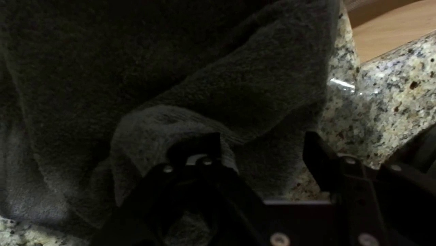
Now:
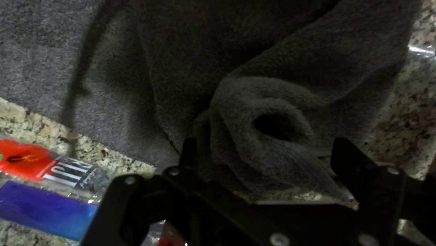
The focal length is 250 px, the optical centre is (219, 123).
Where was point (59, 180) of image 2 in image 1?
out of view
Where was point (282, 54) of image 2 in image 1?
[192, 92]
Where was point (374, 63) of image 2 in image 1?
[292, 103]
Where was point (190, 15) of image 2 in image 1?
[77, 44]
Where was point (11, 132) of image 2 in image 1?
out of view
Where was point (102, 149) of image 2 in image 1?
out of view
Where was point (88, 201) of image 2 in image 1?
out of view
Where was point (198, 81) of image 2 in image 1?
[93, 123]
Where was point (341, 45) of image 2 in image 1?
[255, 83]
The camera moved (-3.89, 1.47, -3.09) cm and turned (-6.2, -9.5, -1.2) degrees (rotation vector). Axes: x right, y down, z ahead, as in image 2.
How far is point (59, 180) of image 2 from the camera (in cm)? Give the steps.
In image 1: out of view, so can't triangulate
Estimated depth ≈ 22.7 cm
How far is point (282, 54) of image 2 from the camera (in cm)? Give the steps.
In image 1: (192, 92)
Lens distortion: small
Without the rotation = (192, 92) rotated by (6.2, 9.5, 1.2) degrees = (234, 64)
Shift in x = 234 − 282 = -48 px
Pixels from centre = 234 − 219 = 15 px
Depth = (focal length × move right − pixels from centre × move ahead) / shift = (250 × (-3.89) − 15 × (-3.09)) / (-48) = (-972.5 − (-46.35)) / (-48) = -926.15 / (-48) = 19.3 cm
